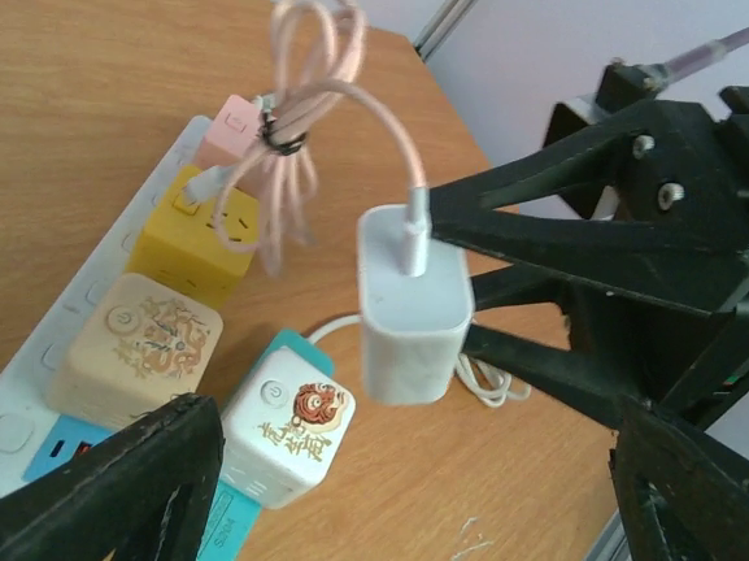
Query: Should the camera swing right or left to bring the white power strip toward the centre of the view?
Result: left
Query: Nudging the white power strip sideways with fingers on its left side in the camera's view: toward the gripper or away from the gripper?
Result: toward the gripper
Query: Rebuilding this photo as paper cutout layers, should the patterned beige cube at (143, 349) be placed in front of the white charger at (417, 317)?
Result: no
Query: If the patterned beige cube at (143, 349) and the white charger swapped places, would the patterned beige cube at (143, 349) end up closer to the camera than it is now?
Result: yes
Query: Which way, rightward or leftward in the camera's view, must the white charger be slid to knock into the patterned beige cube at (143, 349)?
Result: leftward
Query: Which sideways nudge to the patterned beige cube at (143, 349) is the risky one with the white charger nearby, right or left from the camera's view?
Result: right
